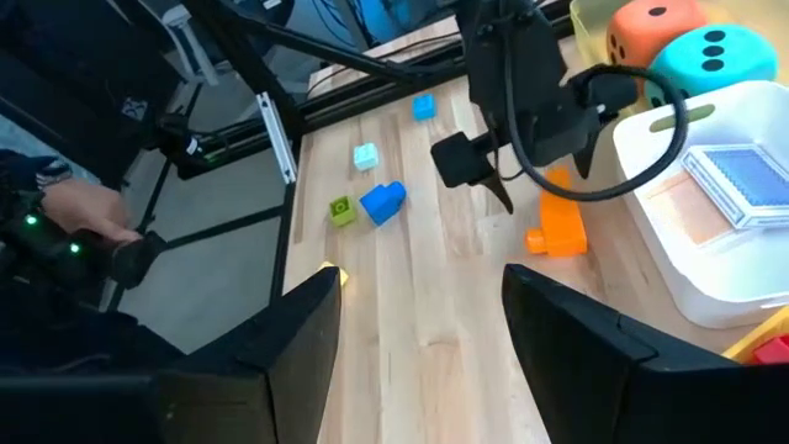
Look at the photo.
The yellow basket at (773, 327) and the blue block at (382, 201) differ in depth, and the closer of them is the yellow basket.
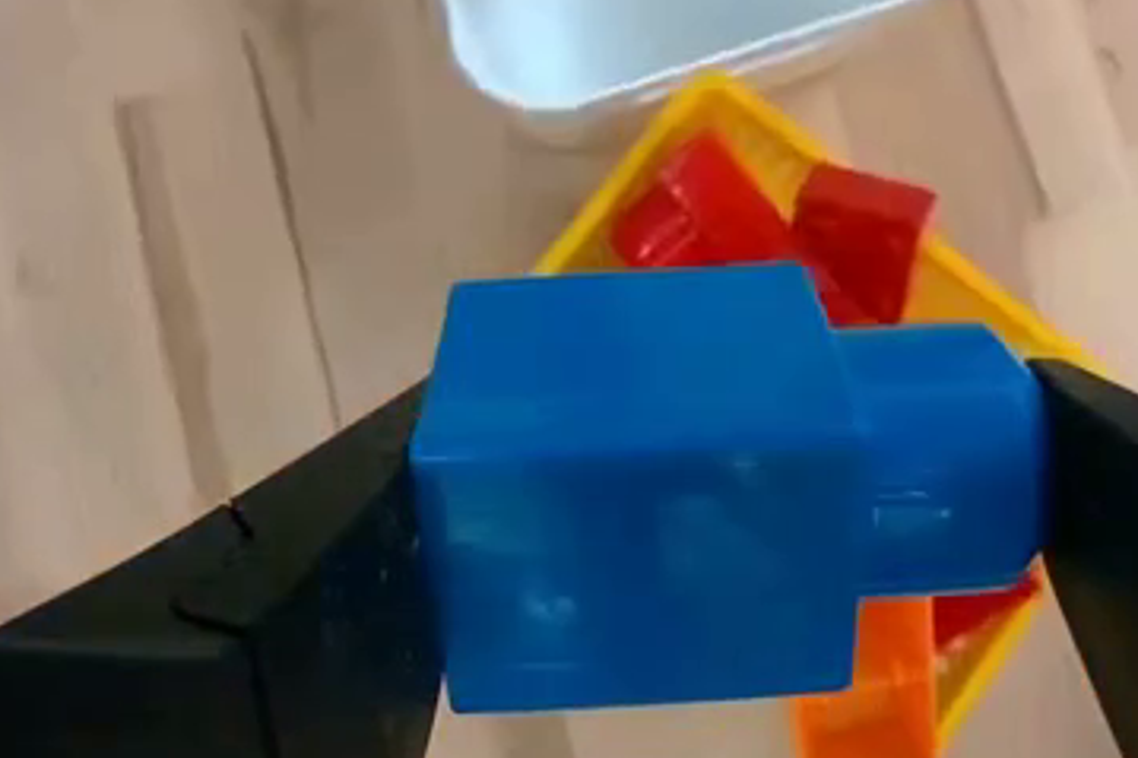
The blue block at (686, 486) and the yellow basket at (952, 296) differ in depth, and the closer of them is the blue block.
